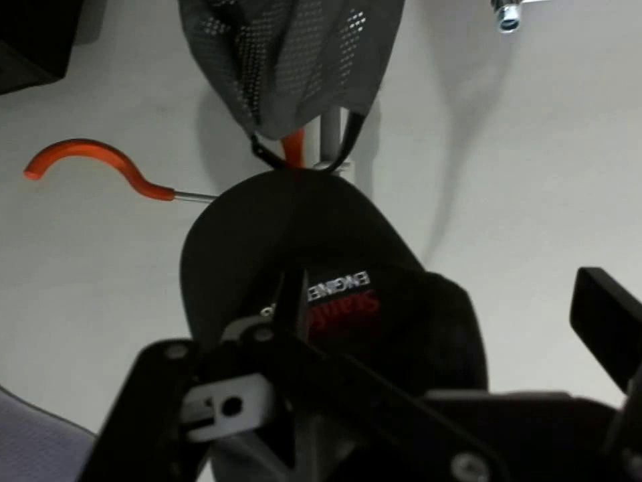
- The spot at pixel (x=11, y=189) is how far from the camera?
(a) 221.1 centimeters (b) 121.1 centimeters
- (b)
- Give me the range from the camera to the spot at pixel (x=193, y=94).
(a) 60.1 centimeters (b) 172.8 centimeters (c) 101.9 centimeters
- (c)
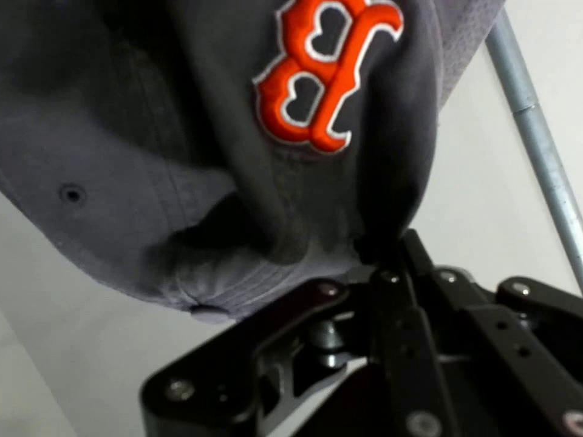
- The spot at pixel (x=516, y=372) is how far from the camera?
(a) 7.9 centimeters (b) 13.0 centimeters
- (a)
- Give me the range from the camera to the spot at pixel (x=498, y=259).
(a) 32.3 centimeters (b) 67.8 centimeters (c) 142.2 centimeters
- (b)
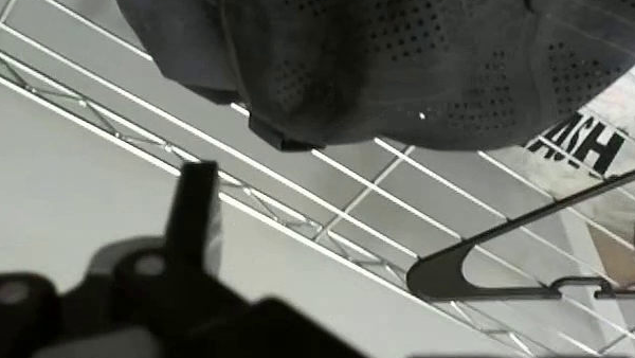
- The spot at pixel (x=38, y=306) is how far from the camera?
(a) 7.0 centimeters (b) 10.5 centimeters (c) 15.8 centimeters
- (b)
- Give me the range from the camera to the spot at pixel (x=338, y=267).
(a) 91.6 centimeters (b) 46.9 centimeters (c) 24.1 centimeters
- (a)
